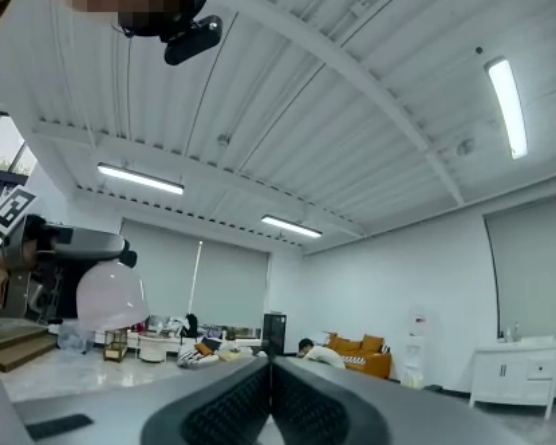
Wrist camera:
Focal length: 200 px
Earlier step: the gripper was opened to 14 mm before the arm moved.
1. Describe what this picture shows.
A wide, tilted view of a white room with a corrugated ceiling and strip lights, with gripper jaws at the bottom edge and a sofa, a white cabinet and cluttered furniture along the far side.
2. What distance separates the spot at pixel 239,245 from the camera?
468 cm.
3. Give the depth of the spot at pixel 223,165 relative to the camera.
256 cm.
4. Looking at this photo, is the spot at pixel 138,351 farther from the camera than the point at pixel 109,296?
Yes.
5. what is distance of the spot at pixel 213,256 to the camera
435 cm.
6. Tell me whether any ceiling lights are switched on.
Yes, the ceiling lights are on.
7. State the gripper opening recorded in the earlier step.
14 mm
